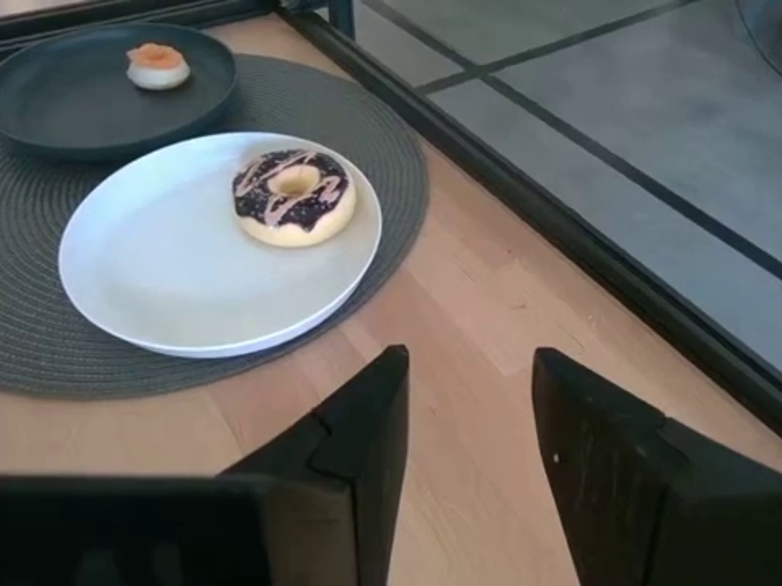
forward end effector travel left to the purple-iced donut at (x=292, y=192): 25.4 centimetres
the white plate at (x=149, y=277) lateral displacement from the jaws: left 18.4 centimetres
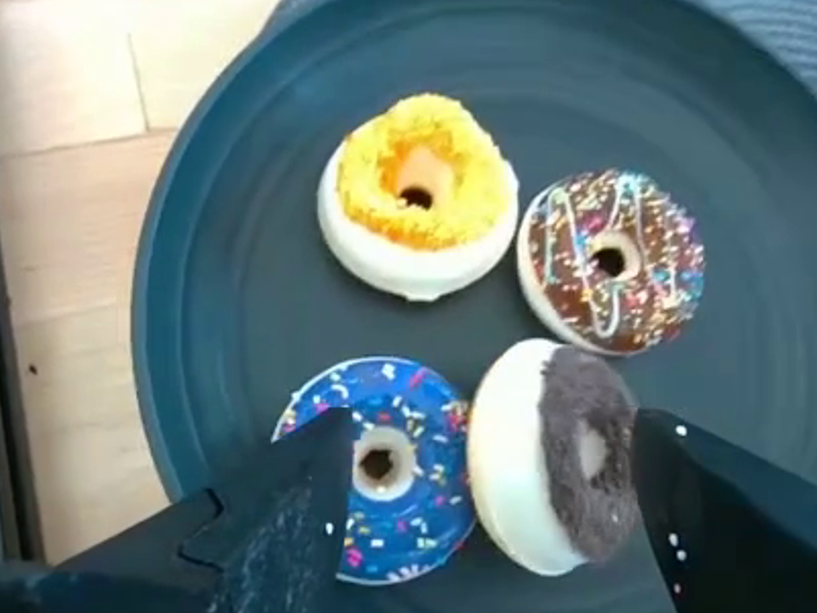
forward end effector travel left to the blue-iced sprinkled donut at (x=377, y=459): 2.1 centimetres
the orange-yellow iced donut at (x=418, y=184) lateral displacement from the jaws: left 0.9 centimetres
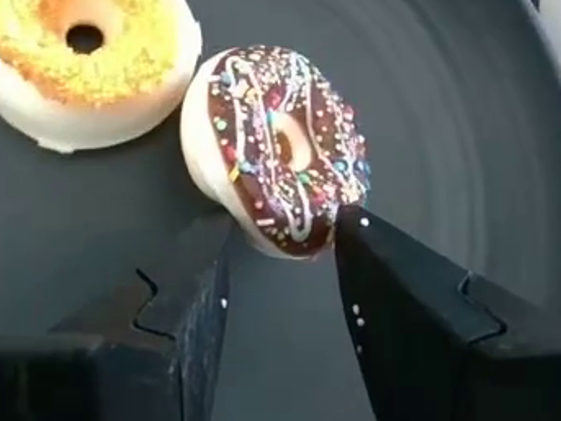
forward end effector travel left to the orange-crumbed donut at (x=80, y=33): 2.0 centimetres
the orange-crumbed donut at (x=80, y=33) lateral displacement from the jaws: left 4.0 centimetres
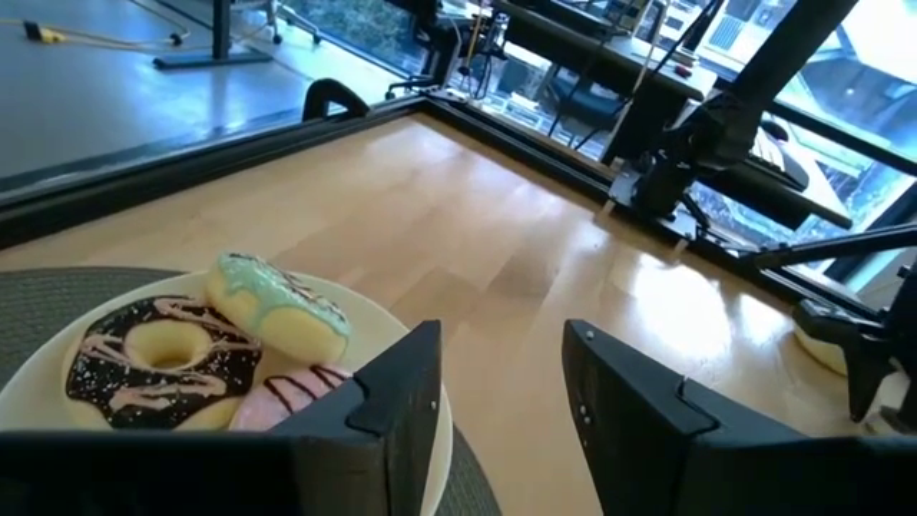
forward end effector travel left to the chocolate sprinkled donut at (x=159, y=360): 9.2 centimetres
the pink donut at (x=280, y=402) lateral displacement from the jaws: left 9.4 centimetres
